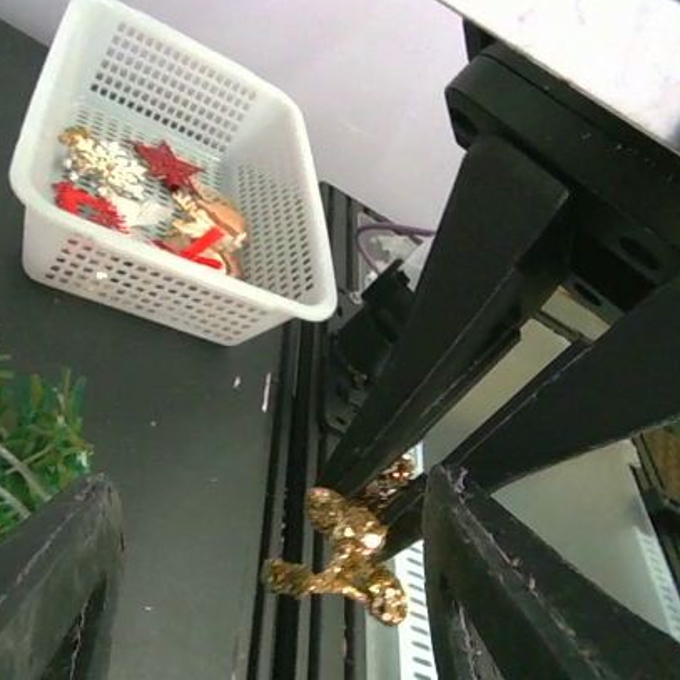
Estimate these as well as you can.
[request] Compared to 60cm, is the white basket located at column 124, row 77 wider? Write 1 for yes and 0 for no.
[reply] 0
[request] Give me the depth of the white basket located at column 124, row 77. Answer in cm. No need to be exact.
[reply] 70cm
